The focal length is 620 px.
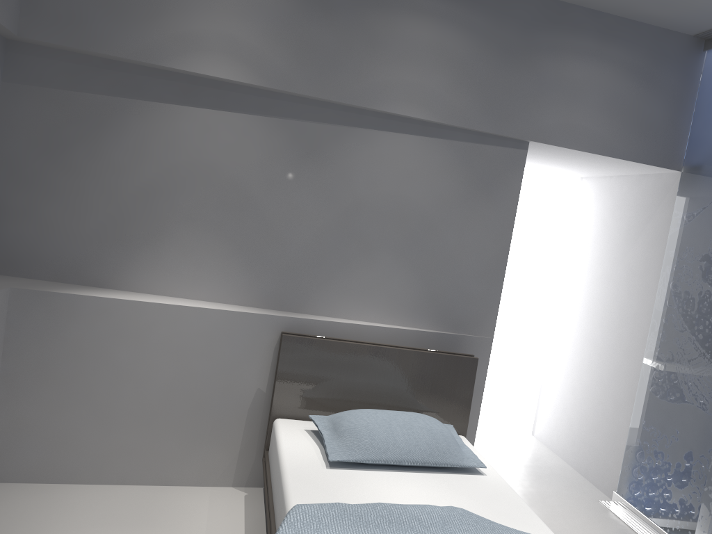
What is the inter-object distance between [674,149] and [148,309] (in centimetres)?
299

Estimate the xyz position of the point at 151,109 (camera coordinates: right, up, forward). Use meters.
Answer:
(-0.99, 0.77, 3.00)

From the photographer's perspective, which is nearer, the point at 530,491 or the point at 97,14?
the point at 97,14

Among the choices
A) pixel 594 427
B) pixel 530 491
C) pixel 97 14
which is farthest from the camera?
pixel 594 427

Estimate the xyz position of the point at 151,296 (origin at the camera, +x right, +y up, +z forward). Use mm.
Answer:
(-1005, -146, 3038)

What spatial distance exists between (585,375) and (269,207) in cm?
249

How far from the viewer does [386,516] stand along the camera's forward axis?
203cm

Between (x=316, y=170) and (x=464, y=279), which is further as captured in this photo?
(x=464, y=279)

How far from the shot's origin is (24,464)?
111 inches

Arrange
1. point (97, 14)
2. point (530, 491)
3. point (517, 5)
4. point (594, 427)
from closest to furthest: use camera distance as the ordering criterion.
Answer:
point (97, 14) → point (517, 5) → point (530, 491) → point (594, 427)

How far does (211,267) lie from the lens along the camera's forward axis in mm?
3132

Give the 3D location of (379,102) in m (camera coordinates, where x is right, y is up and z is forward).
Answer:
(0.12, 0.84, 3.13)

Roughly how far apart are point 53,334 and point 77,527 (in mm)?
837

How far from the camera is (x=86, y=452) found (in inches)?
114

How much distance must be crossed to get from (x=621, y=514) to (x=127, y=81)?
11.7ft

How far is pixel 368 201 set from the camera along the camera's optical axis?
10.6 feet

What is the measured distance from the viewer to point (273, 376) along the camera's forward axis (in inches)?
123

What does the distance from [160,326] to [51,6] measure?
152 centimetres

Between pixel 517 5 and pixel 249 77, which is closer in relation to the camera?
pixel 249 77

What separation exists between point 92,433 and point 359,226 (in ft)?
5.38

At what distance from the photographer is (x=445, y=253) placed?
3347 millimetres

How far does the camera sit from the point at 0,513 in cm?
256

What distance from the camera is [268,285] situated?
3196mm
